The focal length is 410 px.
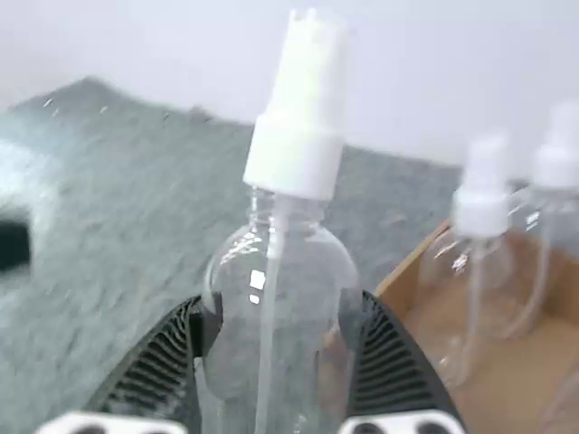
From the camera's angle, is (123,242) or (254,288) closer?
(254,288)

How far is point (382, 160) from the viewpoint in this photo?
0.429 meters

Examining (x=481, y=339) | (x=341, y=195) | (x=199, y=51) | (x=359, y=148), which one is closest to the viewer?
(x=481, y=339)

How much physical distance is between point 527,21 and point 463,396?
1.019 feet

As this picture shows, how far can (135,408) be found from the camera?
0.253ft

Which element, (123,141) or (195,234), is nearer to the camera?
(195,234)

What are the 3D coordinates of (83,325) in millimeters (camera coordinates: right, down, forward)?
(-146, 74, 279)

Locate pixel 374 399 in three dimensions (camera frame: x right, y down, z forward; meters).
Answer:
(0.016, 0.038, 0.086)

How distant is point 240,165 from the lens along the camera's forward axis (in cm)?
42.8

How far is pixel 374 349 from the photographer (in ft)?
0.325

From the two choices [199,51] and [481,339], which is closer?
[481,339]

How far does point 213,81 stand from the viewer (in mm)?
562

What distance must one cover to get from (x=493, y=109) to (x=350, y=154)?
0.145 meters

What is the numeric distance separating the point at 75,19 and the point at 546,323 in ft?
2.371

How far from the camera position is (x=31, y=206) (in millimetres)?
386

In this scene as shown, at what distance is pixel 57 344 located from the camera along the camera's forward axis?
269 millimetres

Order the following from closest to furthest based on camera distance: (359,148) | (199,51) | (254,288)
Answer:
(254,288)
(359,148)
(199,51)

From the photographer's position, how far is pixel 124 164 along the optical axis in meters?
0.438

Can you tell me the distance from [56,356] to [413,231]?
276 millimetres

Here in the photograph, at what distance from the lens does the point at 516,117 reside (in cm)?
39.7

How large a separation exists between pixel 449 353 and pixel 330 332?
184mm

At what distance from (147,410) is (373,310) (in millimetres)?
61

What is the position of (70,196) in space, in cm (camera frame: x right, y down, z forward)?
(-22.0, -2.0, 39.5)
